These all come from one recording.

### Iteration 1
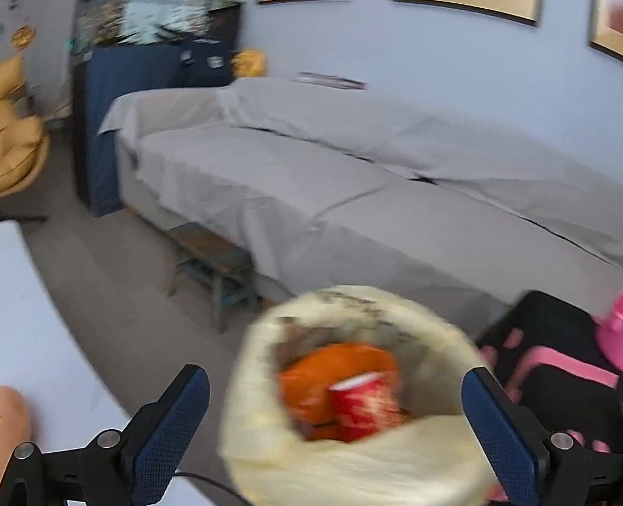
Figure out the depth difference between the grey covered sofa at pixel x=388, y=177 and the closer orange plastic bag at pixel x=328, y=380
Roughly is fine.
85 cm


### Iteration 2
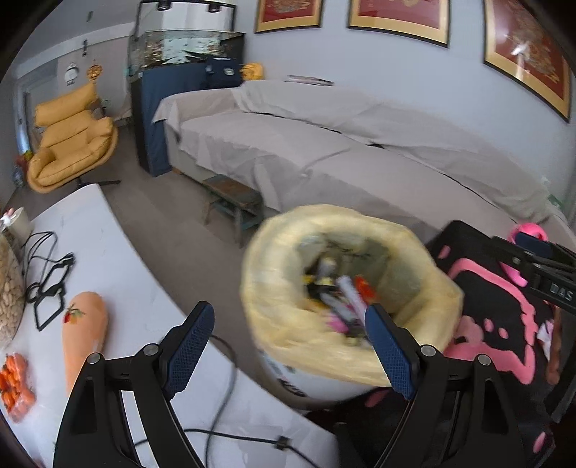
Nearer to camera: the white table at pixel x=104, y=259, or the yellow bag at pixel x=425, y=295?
The yellow bag

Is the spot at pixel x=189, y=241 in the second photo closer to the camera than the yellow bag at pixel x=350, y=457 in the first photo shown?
No

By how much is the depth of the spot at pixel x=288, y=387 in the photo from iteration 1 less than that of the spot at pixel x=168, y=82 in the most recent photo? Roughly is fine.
85 cm

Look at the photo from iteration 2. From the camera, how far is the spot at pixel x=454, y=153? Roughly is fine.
81 cm

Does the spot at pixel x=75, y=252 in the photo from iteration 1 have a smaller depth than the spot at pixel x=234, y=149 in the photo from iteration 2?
No

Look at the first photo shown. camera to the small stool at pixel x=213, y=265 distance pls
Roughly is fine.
92 cm

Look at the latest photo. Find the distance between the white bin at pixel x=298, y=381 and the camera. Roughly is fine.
22 cm

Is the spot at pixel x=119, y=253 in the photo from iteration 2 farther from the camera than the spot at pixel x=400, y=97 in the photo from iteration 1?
No

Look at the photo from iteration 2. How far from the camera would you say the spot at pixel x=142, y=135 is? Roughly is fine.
129 cm

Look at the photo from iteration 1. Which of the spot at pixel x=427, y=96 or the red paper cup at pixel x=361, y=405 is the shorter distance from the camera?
The red paper cup at pixel x=361, y=405

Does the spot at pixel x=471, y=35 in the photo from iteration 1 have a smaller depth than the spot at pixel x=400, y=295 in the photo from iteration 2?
No

